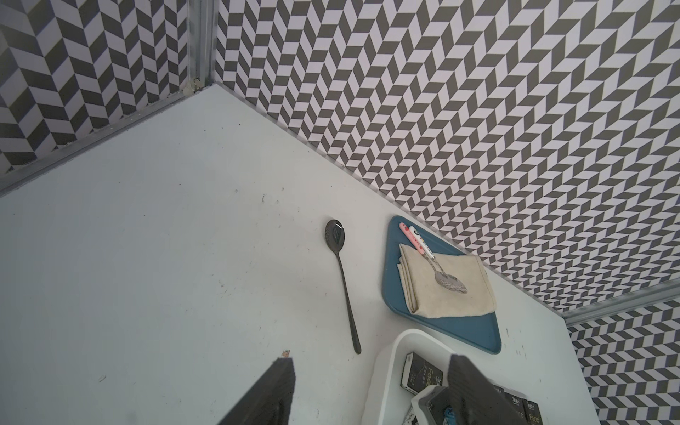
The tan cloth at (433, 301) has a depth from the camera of 46.4 centimetres.
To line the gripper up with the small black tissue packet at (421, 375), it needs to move 10.1 centimetres to the right.
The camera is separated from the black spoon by 44.1 centimetres.
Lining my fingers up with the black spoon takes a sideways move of 3.9 centimetres to the left.
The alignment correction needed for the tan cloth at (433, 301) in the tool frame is 15.1 centimetres to the right and 25.0 centimetres down.
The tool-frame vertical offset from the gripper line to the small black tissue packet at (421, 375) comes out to 27.4 centimetres down.
